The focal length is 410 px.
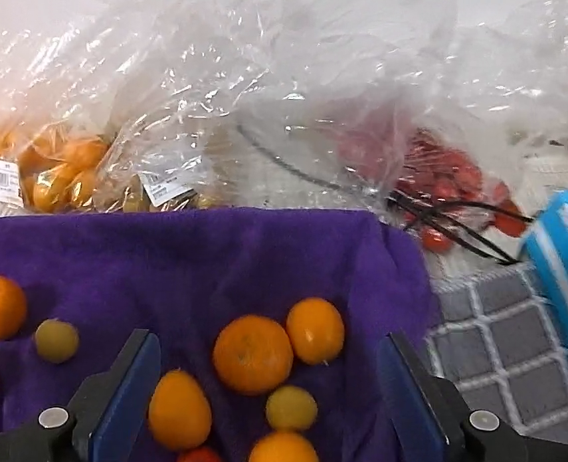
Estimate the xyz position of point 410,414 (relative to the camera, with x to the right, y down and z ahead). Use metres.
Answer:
(0.029, 0.041, 0.082)

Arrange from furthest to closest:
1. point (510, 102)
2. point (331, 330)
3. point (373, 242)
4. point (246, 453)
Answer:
point (510, 102) → point (373, 242) → point (331, 330) → point (246, 453)

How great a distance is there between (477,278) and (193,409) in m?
0.197

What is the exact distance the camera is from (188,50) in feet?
0.801

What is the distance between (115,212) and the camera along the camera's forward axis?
0.262 metres

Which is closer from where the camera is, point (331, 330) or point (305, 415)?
point (305, 415)

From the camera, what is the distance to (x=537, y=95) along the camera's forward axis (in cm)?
28.3

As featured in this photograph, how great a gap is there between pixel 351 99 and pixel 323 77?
0.064 ft

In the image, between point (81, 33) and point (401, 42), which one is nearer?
point (401, 42)

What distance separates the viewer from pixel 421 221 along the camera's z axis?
27.9 cm

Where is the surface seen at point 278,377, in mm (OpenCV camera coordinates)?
(-2, 75, 201)

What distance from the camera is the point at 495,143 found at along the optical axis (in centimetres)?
31.2

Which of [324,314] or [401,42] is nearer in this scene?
[401,42]

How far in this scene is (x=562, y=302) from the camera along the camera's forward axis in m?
0.221

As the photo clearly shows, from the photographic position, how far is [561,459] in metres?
0.061

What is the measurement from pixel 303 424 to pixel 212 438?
4.7 centimetres

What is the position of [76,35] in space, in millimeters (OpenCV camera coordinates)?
(-161, -154, 266)

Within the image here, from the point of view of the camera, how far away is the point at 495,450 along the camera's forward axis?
6.2 centimetres

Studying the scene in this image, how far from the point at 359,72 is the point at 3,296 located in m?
0.252

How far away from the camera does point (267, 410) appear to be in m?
0.195

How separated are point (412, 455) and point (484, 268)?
22.0 cm

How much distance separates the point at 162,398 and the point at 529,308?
0.229 meters

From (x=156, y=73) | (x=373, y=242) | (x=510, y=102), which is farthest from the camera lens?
(x=510, y=102)
